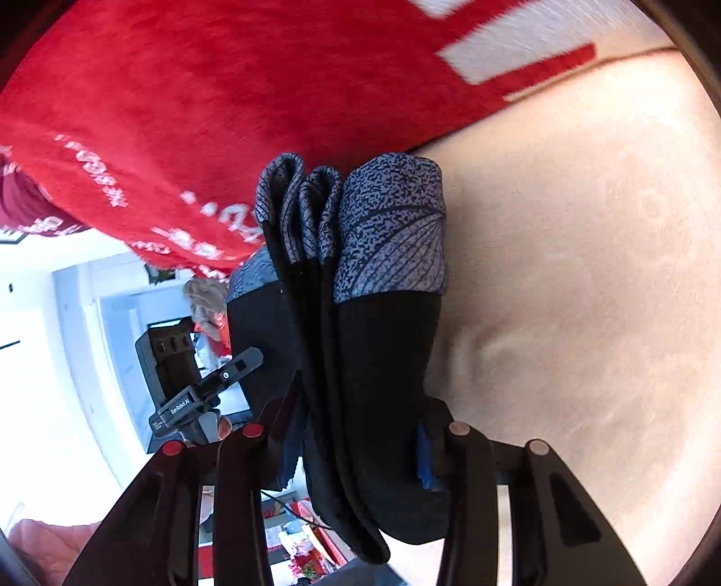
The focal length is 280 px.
the spot at pixel [481, 391] or the spot at pixel [591, 272] farther away - The spot at pixel [481, 391].
the spot at pixel [268, 439] z-depth - 7.3 centimeters.
depth of the spot at pixel [469, 462] - 6.1 centimeters.
more distant: the spot at pixel [473, 180] or the speckled blue waistband @ [388, 235] - The spot at pixel [473, 180].
estimated depth of the cream cushion @ [586, 271] - 8.8 centimeters.
the spot at pixel [366, 217] distance from viewpoint - 10.0 centimeters.
the spot at pixel [248, 80] range from camera - 9.0 centimeters.
line length the speckled blue waistband @ [388, 235] to the cream cushion @ [586, 271] - 8.8 centimeters.
